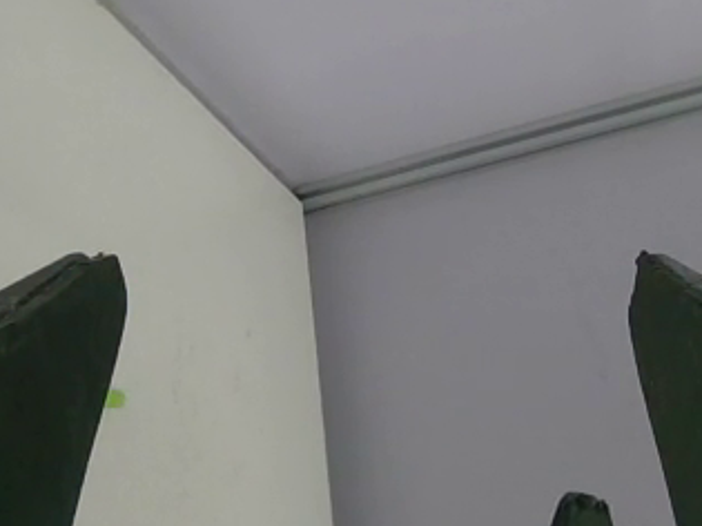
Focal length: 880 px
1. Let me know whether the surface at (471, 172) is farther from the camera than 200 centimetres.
No
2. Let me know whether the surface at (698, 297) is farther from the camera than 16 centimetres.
No
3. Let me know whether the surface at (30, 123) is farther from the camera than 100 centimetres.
No
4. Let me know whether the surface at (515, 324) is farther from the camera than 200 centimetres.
No
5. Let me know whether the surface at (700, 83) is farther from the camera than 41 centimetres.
Yes
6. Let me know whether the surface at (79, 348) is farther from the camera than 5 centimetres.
Yes
